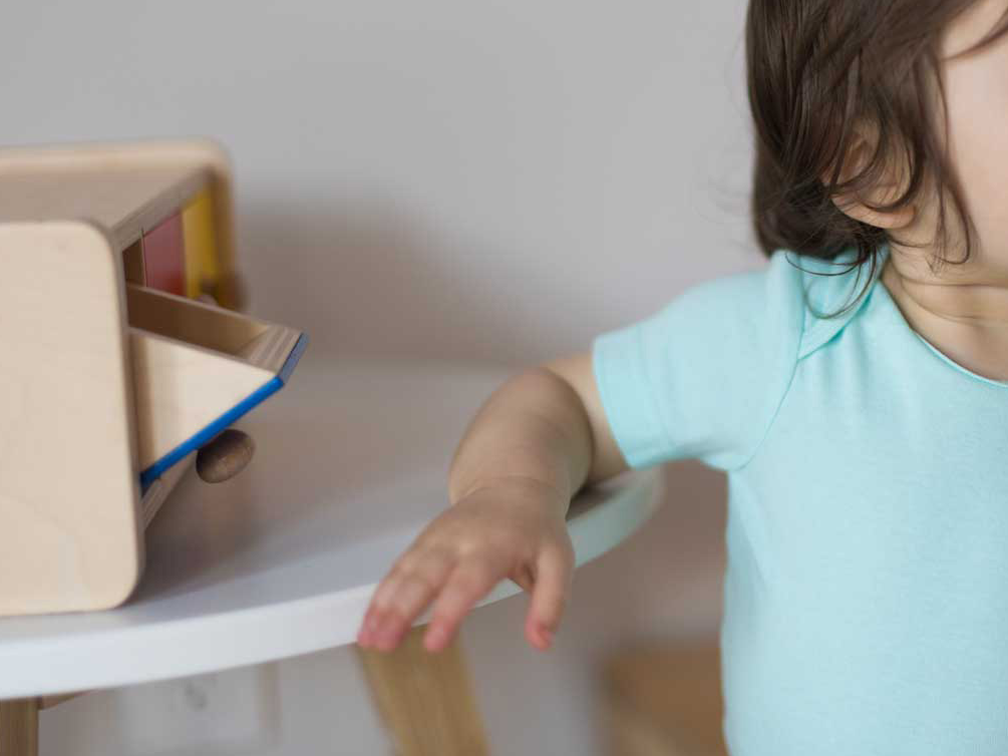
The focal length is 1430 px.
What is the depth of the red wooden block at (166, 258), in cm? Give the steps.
Opposite edges: (173, 214), (181, 295)
Physical size ≈ 4.2 cm
Size in pixels = √((181 - 173)² + (295 - 214)²) = 81 px
Depth = focal length · physical size / size in pixels = 1430 · 4.2 / 81 = 74.1 cm
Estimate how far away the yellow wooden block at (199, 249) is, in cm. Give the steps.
Opposite edges: (203, 188), (209, 301)
Physical size ≈ 6.6 cm
Size in pixels = √((209 - 203)² + (301 - 188)²) = 113 px
Depth = focal length · physical size / size in pixels = 1430 · 6.6 / 113 = 83.5 cm
